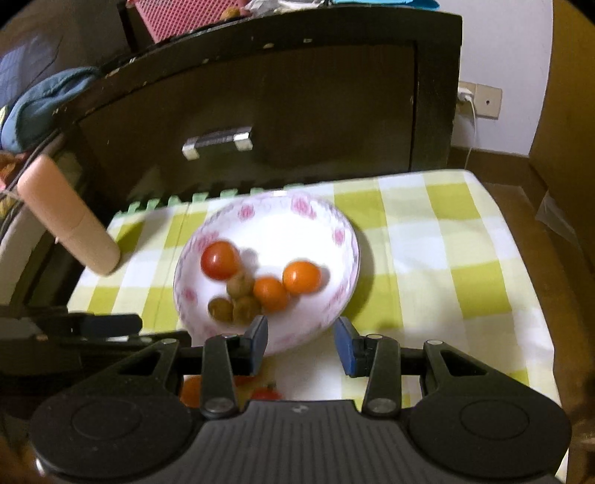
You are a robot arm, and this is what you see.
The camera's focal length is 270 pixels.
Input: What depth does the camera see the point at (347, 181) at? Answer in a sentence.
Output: It's 328 mm away.
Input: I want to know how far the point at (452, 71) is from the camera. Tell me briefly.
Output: About 196 mm.
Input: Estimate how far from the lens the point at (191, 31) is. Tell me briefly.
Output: Depth: 243 mm.
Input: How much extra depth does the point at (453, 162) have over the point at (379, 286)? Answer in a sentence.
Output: The point at (453, 162) sits 425 mm further back.
